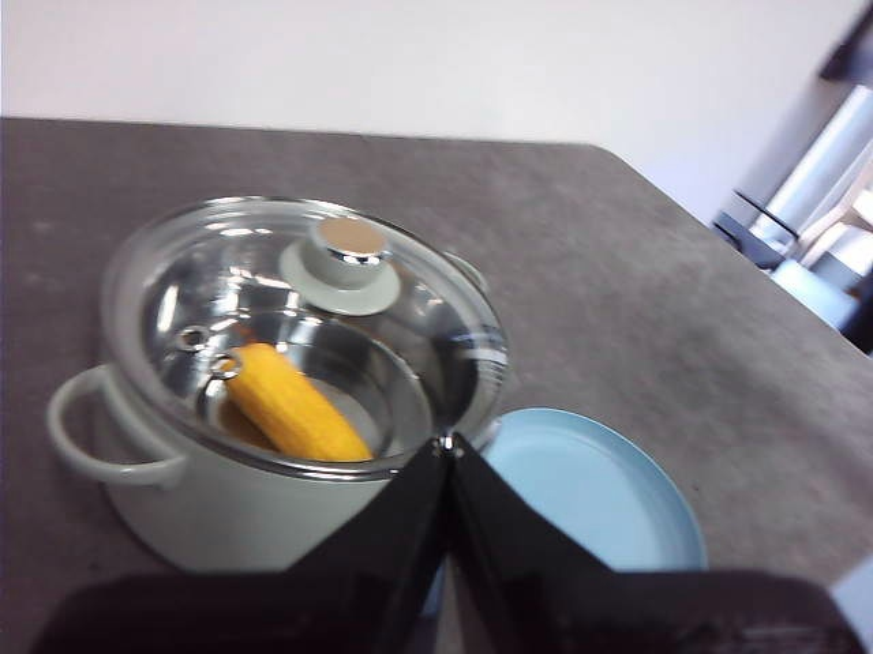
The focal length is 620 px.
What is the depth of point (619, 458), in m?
0.544
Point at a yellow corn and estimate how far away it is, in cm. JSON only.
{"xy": [295, 406], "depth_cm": 37.5}
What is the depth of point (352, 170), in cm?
80.2
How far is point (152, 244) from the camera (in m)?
0.366
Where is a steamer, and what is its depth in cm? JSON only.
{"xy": [259, 504], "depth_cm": 29.6}
